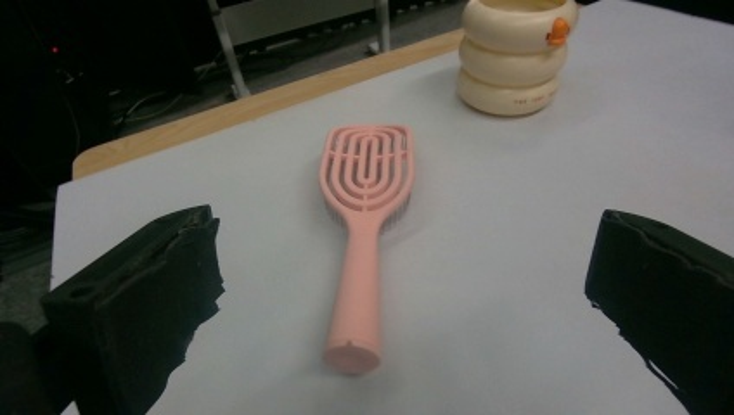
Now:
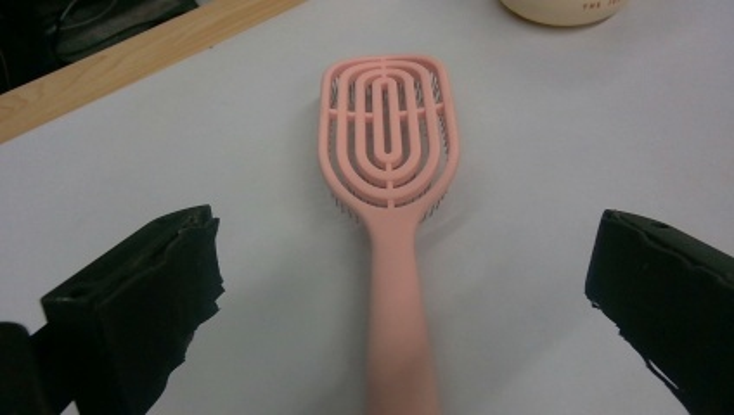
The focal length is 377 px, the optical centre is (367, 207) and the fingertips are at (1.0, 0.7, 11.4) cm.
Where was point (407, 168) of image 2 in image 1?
[378, 187]
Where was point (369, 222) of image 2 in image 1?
[348, 220]
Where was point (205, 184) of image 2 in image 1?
[230, 205]
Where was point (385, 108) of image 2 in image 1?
[368, 153]
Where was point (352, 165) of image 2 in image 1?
[341, 184]
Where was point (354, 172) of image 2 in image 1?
[342, 189]
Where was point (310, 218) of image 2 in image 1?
[308, 226]
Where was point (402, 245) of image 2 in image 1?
[369, 233]
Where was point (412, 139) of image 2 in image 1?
[384, 170]
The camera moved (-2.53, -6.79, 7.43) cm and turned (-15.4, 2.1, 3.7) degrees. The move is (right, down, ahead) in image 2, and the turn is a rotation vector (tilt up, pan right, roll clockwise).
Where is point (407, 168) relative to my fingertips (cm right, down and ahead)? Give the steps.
Same point in image 1: (378, 187)
Lens distortion: small
With the camera's turn undone = (378, 187) rotated by (15.4, -2.1, -3.7) degrees = (360, 81)
Disparity in y = 81 - 168 = -87 px
Pixels from centre = 81 - 207 = -126 px
Depth = (focal length * move down - pixels from centre * move ahead) / disparity = (377 * (-6.79) - (-126) * 7.43) / (-87) = (-2559.83 - (-936.18)) / (-87) = -1623.65 / (-87) = 18.7 cm
Right of the camera = (x - centre x) * depth / focal length = (407 - 367) * 18.7 / 377 = 2.0 cm
Down from the camera = (y - centre y) * depth / focal length = (168 - 207) * 18.7 / 377 = -1.9 cm
From the fingertips = (right, down, depth) - fingertips = (2.0, -1.9, 18.7) - (1.0, 0.7, 11.4) = (1.0, -2.6, 7.3) cm
Is that point where the fingertips would close? no
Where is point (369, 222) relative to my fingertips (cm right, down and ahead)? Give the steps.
Same point in image 1: (348, 220)
Lens distortion: small
With the camera's turn undone = (348, 220) rotated by (15.4, -2.1, -3.7) degrees = (331, 119)
Disparity in y = 119 - 222 = -103 px
Pixels from centre = 119 - 207 = -88 px
Depth = (focal length * move down - pixels from centre * move ahead) / disparity = (377 * (-6.79) - (-88) * 7.43) / (-103) = (-2559.83 - (-653.84)) / (-103) = -1905.99 / (-103) = 18.5 cm
Right of the camera = (x - centre x) * depth / focal length = (369 - 367) * 18.5 / 377 = 0.1 cm
Down from the camera = (y - centre y) * depth / focal length = (222 - 207) * 18.5 / 377 = 0.7 cm
From the fingertips = (right, down, depth) - fingertips = (0.1, 0.7, 18.5) - (1.0, 0.7, 11.4) = (-0.9, 0.0, 7.1) cm
Is that point where the fingertips would close? no
